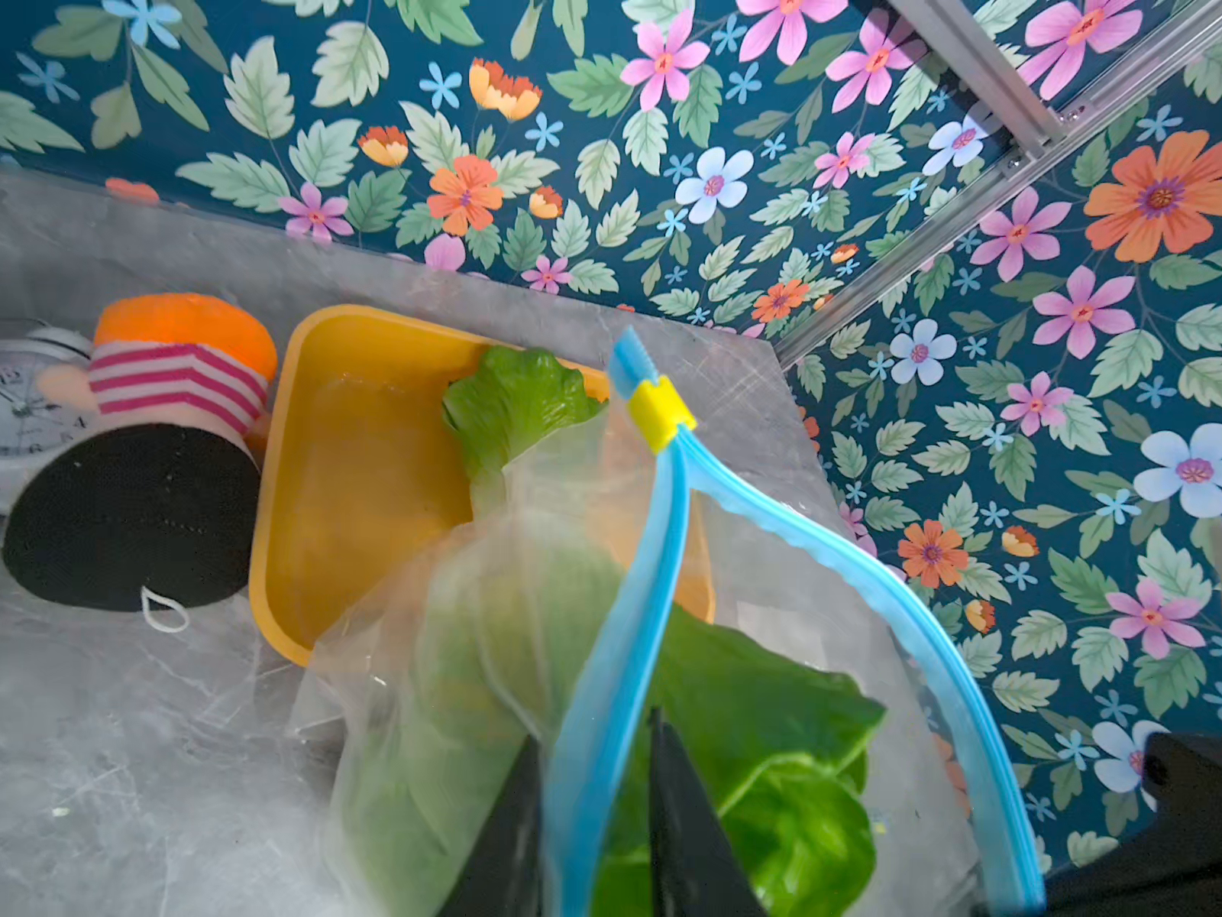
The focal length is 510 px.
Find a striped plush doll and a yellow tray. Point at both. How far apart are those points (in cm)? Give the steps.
Striped plush doll: pixel (132, 520), depth ≈ 25.1 cm
Yellow tray: pixel (366, 488), depth ≈ 40.4 cm
Difference across the image ≈ 4.4 cm
Depth difference = 40.4 − 25.1 = 15.3 cm
Straight-line distance = √(difference across the image² + depth difference²) = √(4.4² + 15.3²) = 15.9 cm
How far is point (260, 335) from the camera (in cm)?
32.6
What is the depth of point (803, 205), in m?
0.619
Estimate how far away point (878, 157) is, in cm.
58.2
